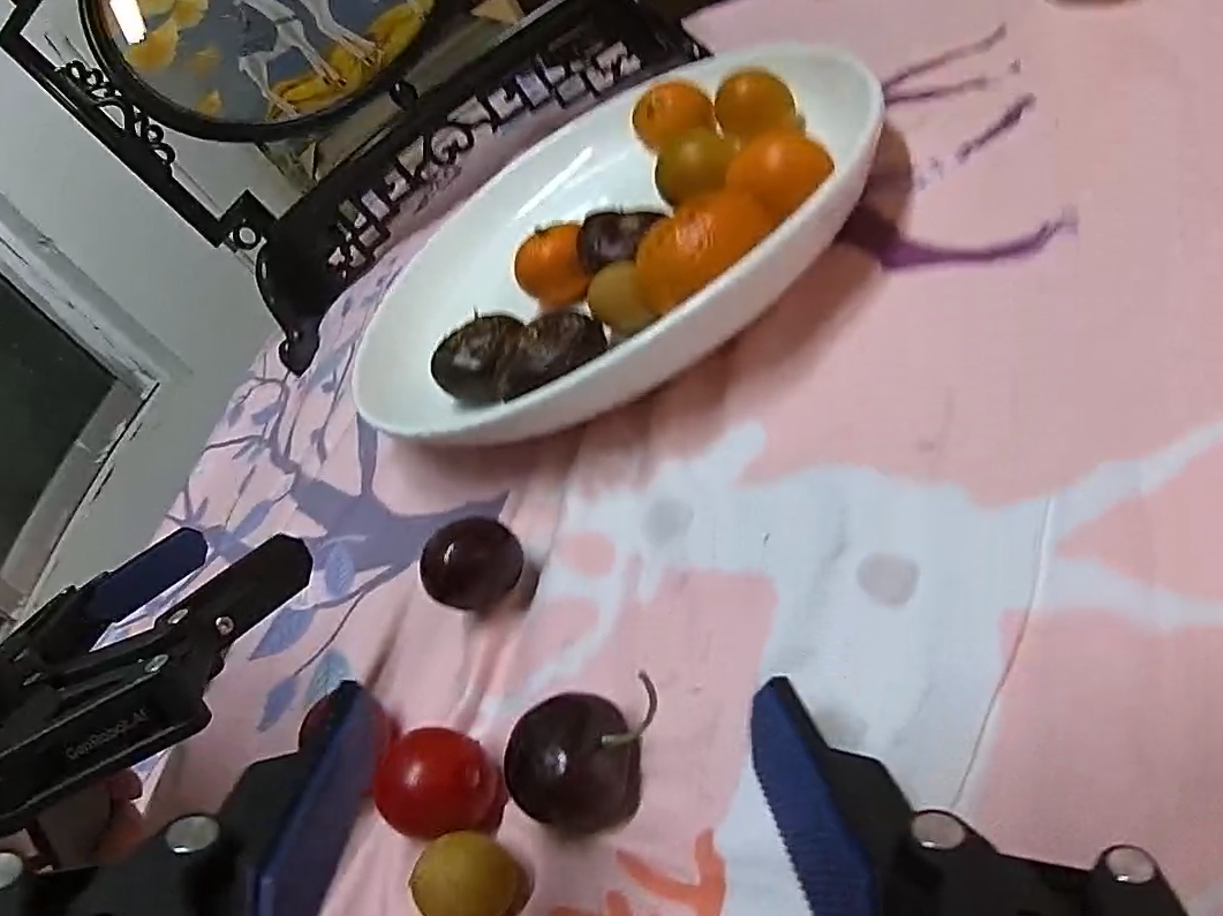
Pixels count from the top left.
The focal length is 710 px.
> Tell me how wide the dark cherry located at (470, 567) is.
0.030 m
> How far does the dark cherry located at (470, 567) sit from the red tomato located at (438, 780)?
0.062 m
